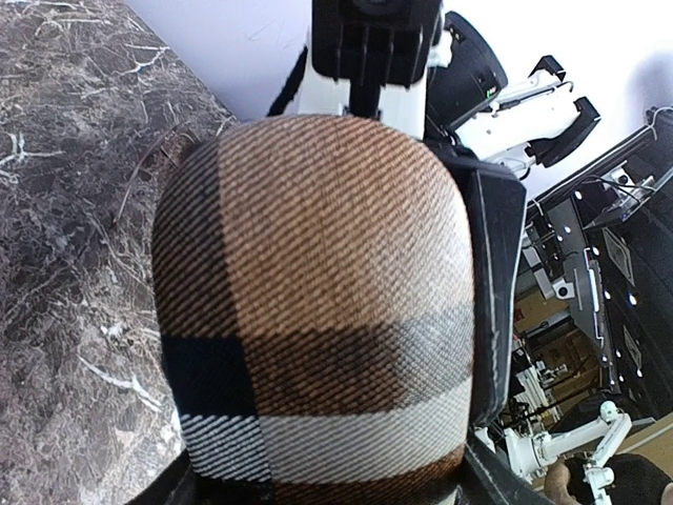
How far away does the surface at (268, 54) sit from the point where this was shot, in metres? Number only.
0.587
Range to the surface at (579, 47), in metres? Number only.
0.493
need distance the surface at (41, 170) to the surface at (130, 27)
Use metres. Number only.
0.370
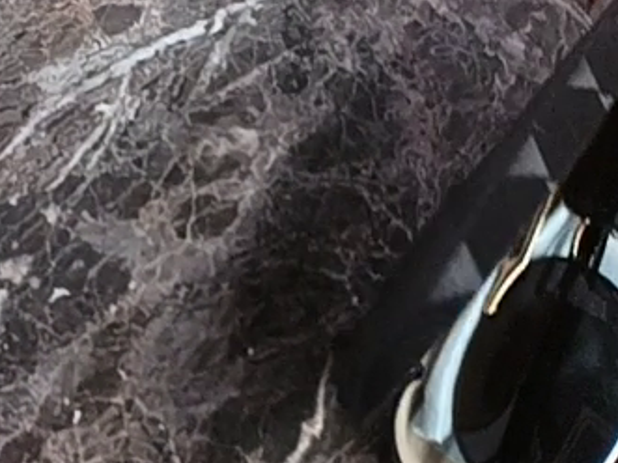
How far away does the surface at (366, 107) sit from the point where this was shot, in metres? Number only.
0.208
Range to the surface at (193, 271), in metres? Number only.
0.179
need distance the surface at (585, 460) to the surface at (600, 161)
Use metres. Number only.
0.082
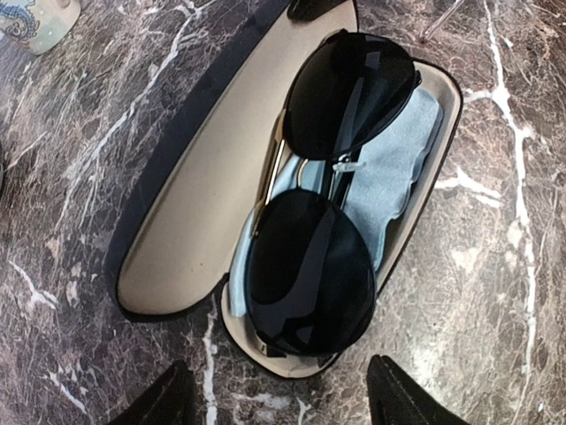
How far away does the surface at (392, 327) sit from the point where this was shot, in metres? Number only.
0.127
Range to the surface at (493, 255), in metres? Number only.
0.125
need distance the surface at (116, 43) to the surface at (99, 81)
Use metres. Number only.
0.039
